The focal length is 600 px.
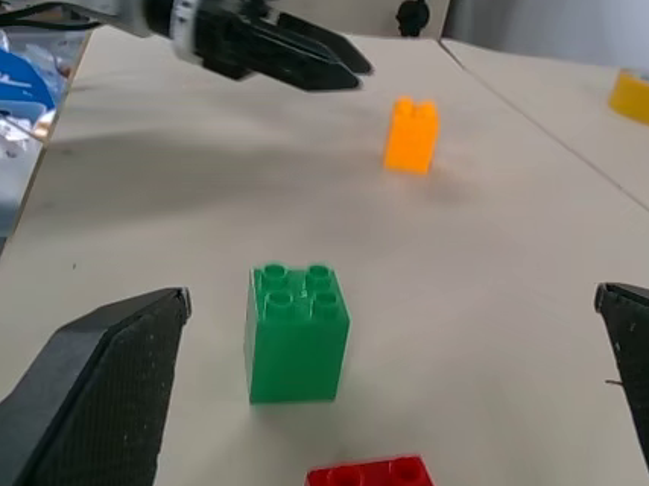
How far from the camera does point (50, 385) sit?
0.223 feet

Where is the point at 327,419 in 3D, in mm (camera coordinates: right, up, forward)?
(1, -65, 218)

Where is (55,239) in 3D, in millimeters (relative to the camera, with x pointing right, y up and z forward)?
(-126, 2, 291)

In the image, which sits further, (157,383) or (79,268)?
(79,268)

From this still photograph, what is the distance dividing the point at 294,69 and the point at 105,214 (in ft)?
0.44

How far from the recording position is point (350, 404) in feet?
0.74

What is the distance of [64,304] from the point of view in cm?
25.3

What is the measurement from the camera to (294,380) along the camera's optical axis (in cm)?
21.4

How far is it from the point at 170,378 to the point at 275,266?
0.12 metres

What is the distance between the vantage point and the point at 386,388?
0.23m

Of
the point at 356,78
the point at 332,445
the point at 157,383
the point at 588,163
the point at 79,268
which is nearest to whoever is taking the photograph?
the point at 157,383

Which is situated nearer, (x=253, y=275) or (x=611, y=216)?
(x=253, y=275)

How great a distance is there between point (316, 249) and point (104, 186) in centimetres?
12.4

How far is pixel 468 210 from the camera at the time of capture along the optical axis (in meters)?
0.38

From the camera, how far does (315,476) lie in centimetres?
14.6

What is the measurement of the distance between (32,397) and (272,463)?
14.5 cm

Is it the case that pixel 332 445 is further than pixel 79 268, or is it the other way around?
pixel 79 268

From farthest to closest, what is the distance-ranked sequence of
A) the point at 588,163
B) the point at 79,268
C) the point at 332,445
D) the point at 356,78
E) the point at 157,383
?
the point at 588,163 > the point at 356,78 > the point at 79,268 > the point at 332,445 > the point at 157,383

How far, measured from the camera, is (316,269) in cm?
22.1

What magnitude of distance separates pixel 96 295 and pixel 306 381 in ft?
0.34

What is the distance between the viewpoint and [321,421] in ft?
0.71

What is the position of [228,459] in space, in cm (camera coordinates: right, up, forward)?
(-3.2, -7.2, 20.0)

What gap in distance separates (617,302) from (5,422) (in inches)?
3.49
